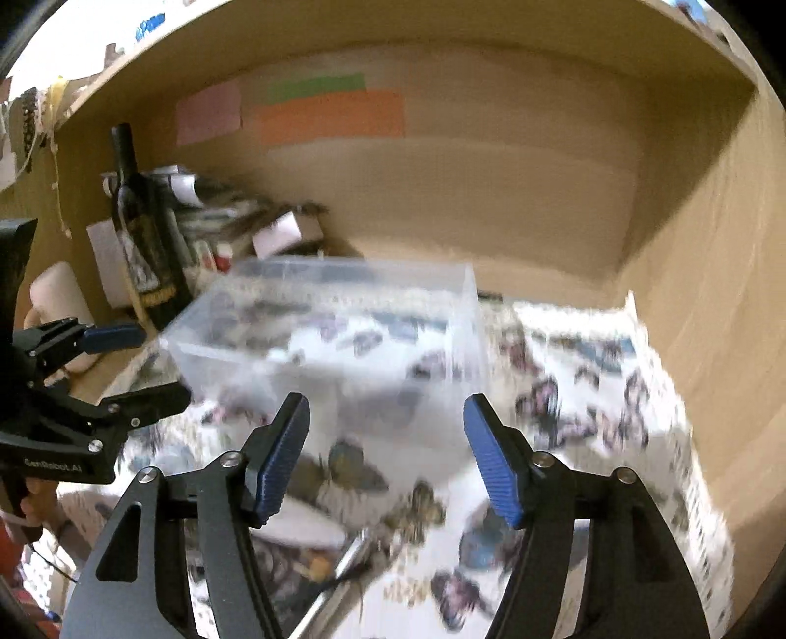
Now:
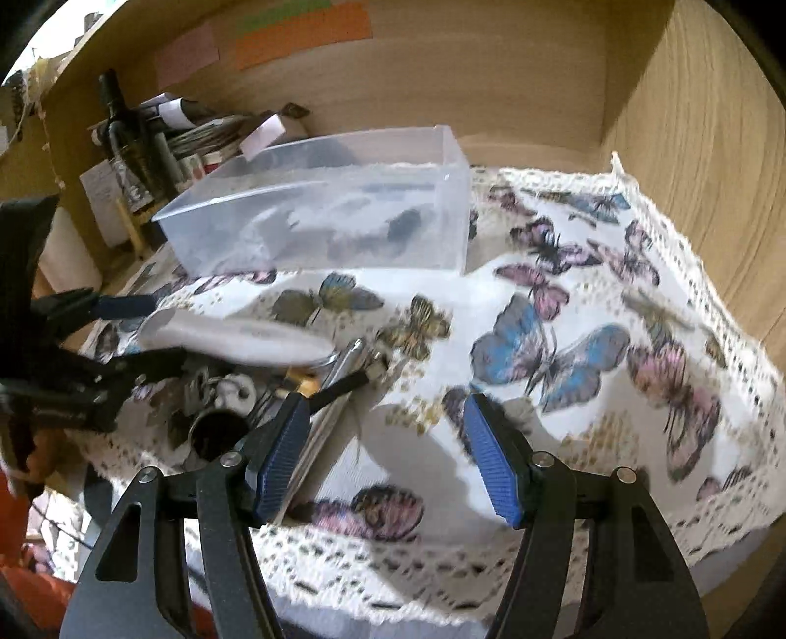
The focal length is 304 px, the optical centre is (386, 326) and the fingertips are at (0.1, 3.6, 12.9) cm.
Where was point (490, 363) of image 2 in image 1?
[474, 548]
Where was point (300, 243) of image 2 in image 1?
[310, 391]
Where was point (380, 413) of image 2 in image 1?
[379, 588]
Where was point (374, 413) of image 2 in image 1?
[374, 588]
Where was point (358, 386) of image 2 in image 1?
[362, 571]
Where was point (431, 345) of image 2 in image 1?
[427, 531]
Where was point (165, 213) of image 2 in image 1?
[172, 337]
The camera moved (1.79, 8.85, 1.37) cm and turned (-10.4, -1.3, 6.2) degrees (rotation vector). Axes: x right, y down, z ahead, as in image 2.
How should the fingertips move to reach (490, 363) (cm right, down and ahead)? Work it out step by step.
Same point in image 1: (474, 548)
Lens distortion: too large to triangulate
Depth by eye ~ 15.6 cm
Right of the camera ~ 5.6 cm
Down from the camera ~ 2.0 cm
Offset = (right, down, depth) - fingertips = (5.6, 2.0, 15.6) - (0.1, 3.6, 12.9) = (5.5, -1.6, 2.7) cm
Between the fingers? no
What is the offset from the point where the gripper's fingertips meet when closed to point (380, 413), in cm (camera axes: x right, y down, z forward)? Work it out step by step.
Same point in image 1: (379, 588)
Lens distortion: too large to triangulate
Depth by eye ~ 14.4 cm
Right of the camera ~ -0.3 cm
Down from the camera ~ 4.3 cm
Offset = (right, down, depth) - fingertips = (-0.3, 4.3, 14.4) - (0.1, 3.6, 12.9) = (-0.4, 0.7, 1.5) cm
Between the fingers? maybe
